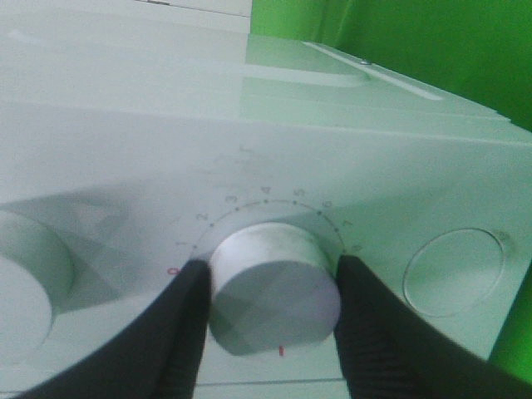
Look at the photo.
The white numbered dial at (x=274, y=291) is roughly 3.2 cm across.
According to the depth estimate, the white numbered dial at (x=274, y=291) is 10.8 cm from the camera.
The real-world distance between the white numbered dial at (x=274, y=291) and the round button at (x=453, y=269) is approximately 6.4 cm.
